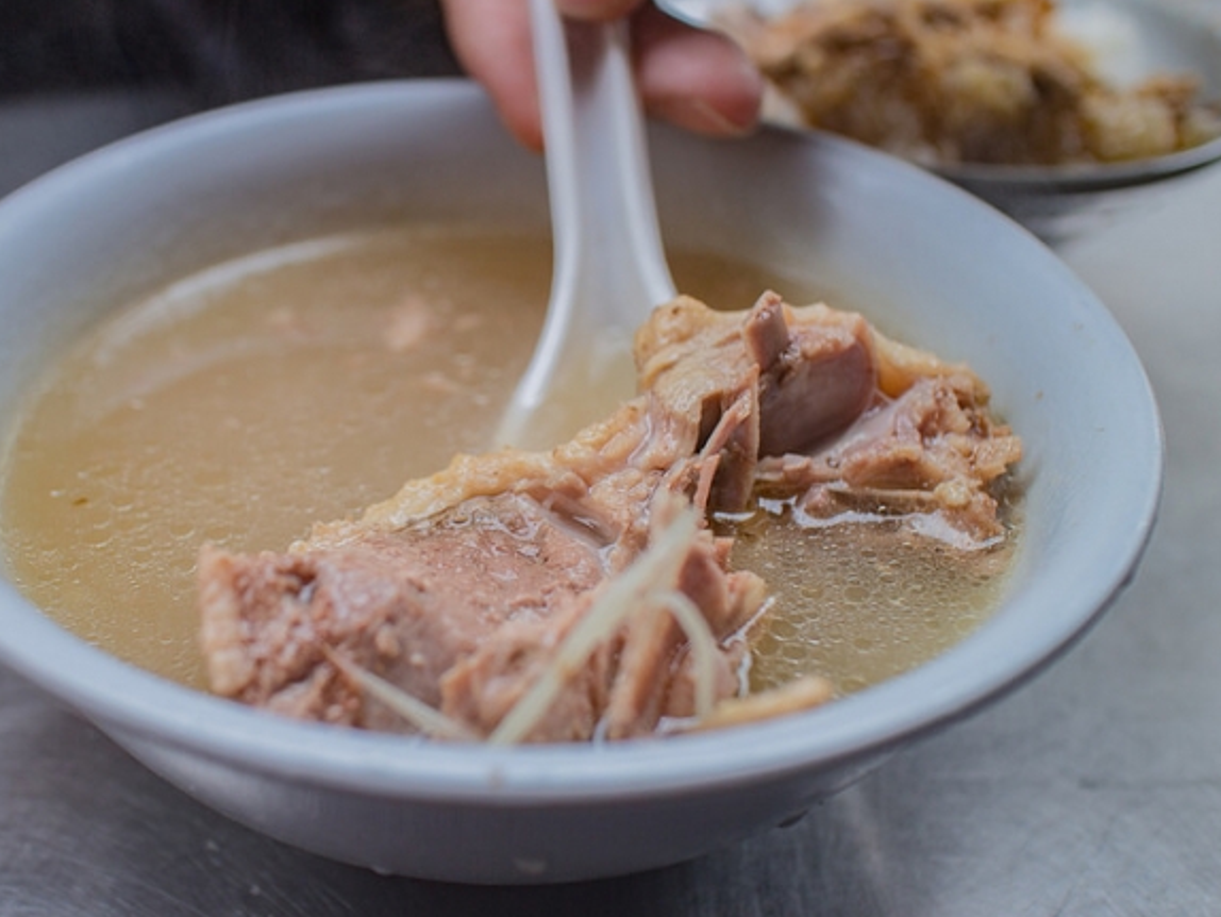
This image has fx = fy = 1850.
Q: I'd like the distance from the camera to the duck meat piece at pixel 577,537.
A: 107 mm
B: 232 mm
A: B
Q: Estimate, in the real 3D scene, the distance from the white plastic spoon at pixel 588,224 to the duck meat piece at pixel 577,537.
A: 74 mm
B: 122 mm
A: A
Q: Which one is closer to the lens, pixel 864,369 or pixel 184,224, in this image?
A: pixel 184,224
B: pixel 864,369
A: B
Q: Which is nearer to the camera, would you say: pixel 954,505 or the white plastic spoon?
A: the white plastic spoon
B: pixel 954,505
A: B
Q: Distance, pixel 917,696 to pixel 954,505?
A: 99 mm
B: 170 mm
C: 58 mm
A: C
